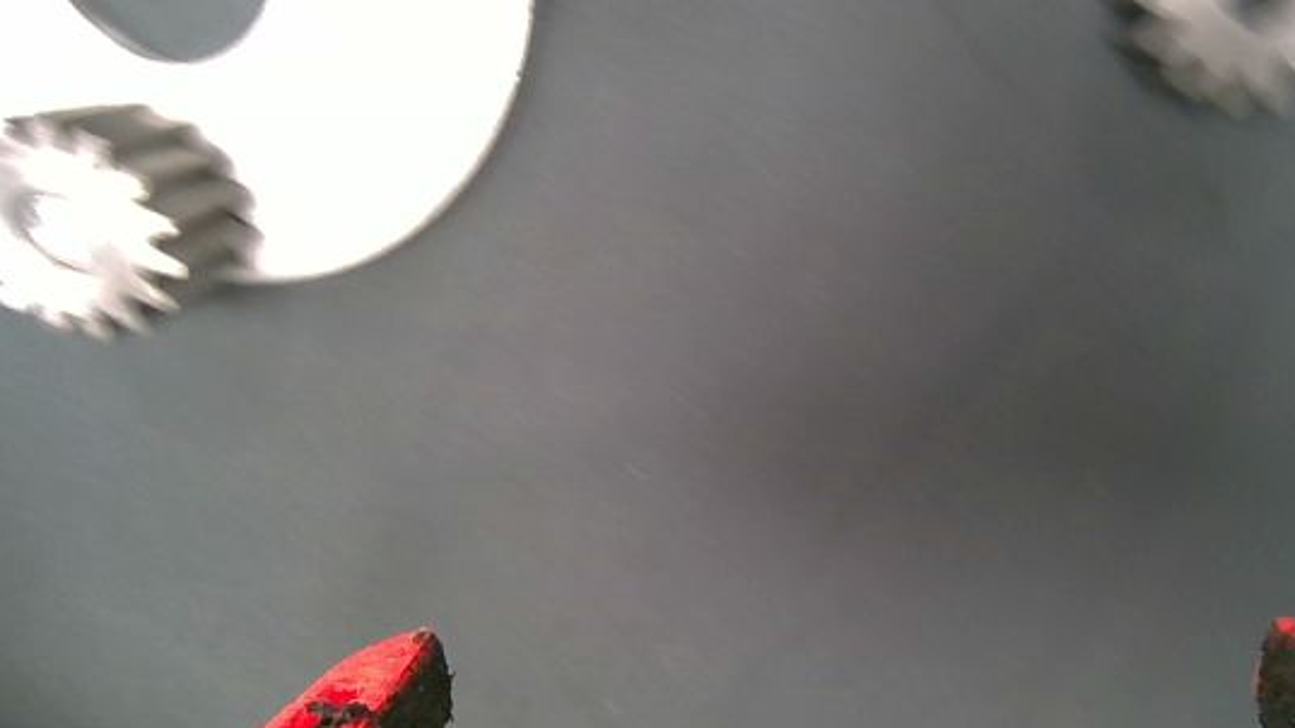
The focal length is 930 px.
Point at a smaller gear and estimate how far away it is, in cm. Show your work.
Location: (121, 213)
Edges: (125, 107), (125, 329)
Size in the image = 329 - 107 = 222 px
True size: about 4.3 cm
Distance from the camera = focal length * true size / size in the image = 930 * 4.3 / 222 = 18.0 cm
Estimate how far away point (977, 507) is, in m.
0.229
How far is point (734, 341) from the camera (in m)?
0.212
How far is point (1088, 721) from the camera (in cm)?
25.6
